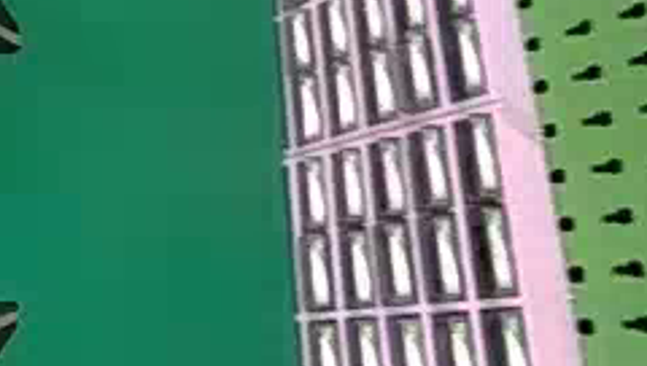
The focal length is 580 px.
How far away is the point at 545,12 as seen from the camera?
649mm

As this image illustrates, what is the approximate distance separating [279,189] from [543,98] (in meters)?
0.294

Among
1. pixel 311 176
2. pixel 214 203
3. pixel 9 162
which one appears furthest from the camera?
pixel 311 176

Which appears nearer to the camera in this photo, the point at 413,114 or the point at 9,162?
the point at 9,162

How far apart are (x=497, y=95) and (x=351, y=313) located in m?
0.232

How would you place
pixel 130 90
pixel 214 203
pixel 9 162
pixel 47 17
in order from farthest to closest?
1. pixel 214 203
2. pixel 130 90
3. pixel 47 17
4. pixel 9 162

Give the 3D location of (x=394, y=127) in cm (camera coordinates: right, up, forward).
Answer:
(6.5, 5.2, 55.1)

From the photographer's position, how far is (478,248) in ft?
1.630

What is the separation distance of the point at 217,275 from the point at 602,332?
0.366m

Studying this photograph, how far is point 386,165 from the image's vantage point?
1.790 feet

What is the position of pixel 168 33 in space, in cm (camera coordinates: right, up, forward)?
(-14.2, 13.7, 52.0)

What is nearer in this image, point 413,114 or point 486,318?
point 486,318

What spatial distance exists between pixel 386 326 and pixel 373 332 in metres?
0.014

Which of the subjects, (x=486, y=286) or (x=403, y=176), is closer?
(x=486, y=286)

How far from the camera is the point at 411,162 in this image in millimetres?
534

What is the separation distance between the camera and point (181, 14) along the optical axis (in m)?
0.536

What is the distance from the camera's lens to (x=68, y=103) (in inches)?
17.09

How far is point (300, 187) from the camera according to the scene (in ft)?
1.959

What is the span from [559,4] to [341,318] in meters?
0.406

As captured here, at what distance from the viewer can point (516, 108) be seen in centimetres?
55.5

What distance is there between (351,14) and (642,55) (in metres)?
0.285

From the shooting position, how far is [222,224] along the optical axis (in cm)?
52.7

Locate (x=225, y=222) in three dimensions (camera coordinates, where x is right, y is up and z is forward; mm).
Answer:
(-91, -36, 530)
